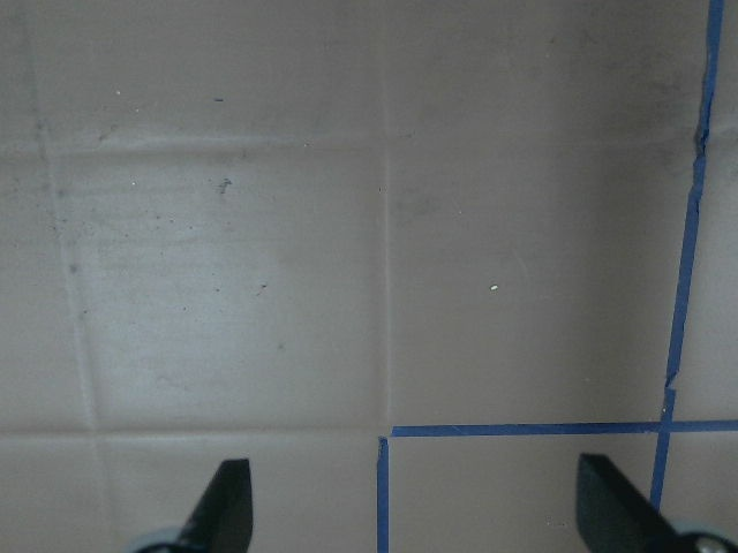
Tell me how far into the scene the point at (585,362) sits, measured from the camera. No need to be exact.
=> 44 centimeters.
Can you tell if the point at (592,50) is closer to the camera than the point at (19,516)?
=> Yes.
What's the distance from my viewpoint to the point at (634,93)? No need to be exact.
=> 38 centimeters.
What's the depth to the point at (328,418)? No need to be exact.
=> 45 centimeters.
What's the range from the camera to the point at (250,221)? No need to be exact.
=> 41 centimeters.
